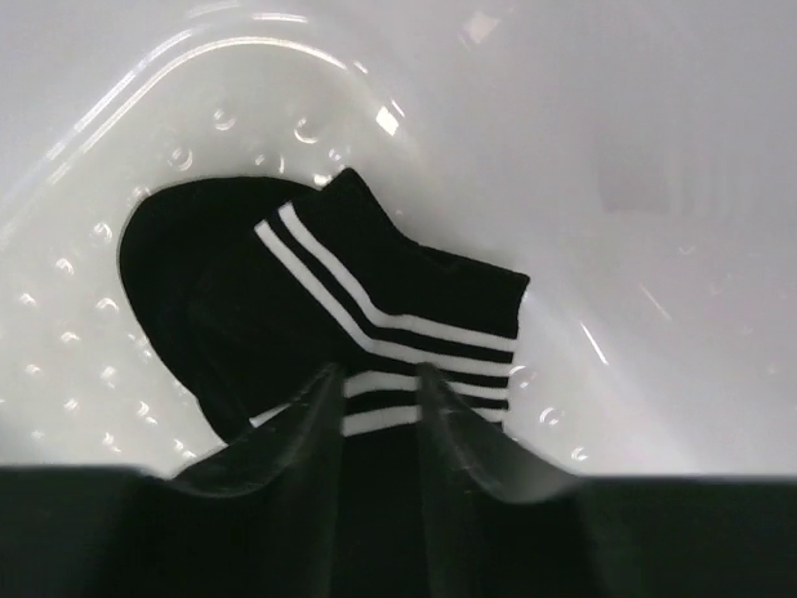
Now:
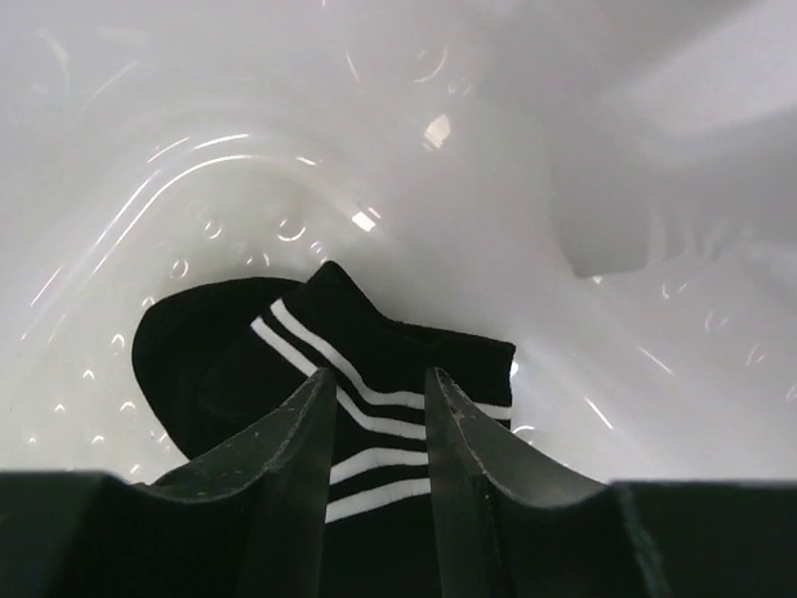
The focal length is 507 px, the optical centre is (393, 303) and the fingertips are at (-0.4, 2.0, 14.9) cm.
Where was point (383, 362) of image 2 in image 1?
[394, 283]
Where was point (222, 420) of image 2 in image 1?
[214, 331]
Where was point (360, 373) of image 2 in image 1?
[368, 292]
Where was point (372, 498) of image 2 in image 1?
[367, 421]
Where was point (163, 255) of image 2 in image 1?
[163, 141]
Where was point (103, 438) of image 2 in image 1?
[76, 337]
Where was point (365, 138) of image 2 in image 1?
[405, 34]
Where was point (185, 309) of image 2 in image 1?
[183, 205]
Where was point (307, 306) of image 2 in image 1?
[320, 216]
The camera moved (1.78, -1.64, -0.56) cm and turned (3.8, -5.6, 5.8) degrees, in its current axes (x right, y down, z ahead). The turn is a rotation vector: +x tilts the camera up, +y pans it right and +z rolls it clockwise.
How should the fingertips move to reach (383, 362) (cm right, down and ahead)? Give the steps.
Same point in image 1: (394, 283)
Lens distortion: small
Without the rotation = (394, 283) rotated by (-3.8, 5.6, -5.8) degrees = (443, 314)
Disparity in x = 443 - 383 = 60 px
Pixels from centre = 443 - 393 = 50 px
Depth = (focal length * move right - pixels from centre * move ahead) / disparity = (507 * 1.78 - 50 * (-0.56)) / 60 = (902.46 - (-28)) / 60 = 930.46 / 60 = 15.5 cm
Right of the camera = (x - centre x) * depth / focal length = (383 - 393) * 15.5 / 507 = -0.3 cm
Down from the camera = (y - centre y) * depth / focal length = (362 - 303) * 15.5 / 507 = 1.8 cm
From the fingertips = (right, down, depth) - fingertips = (-0.3, 1.8, 15.5) - (-0.4, 2.0, 14.9) = (0.1, -0.2, 0.6) cm
Is that point where the fingertips would close? maybe
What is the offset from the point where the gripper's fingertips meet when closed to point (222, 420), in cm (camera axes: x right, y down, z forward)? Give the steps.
Same point in image 1: (214, 331)
Lens distortion: small
Without the rotation = (214, 331) rotated by (-3.8, 5.6, -5.8) degrees = (272, 379)
Disparity in x = 272 - 222 = 50 px
Pixels from centre = 272 - 393 = -121 px
Depth = (focal length * move right - pixels from centre * move ahead) / disparity = (507 * 1.78 - (-121) * (-0.56)) / 50 = (902.46 - 67.76) / 50 = 834.7 / 50 = 16.7 cm
Right of the camera = (x - centre x) * depth / focal length = (222 - 393) * 16.7 / 507 = -5.6 cm
Down from the camera = (y - centre y) * depth / focal length = (420 - 303) * 16.7 / 507 = 3.9 cm
From the fingertips = (right, down, depth) - fingertips = (-5.6, 3.9, 16.7) - (-0.4, 2.0, 14.9) = (-5.2, 1.9, 1.8) cm
Is that point where the fingertips would close? no
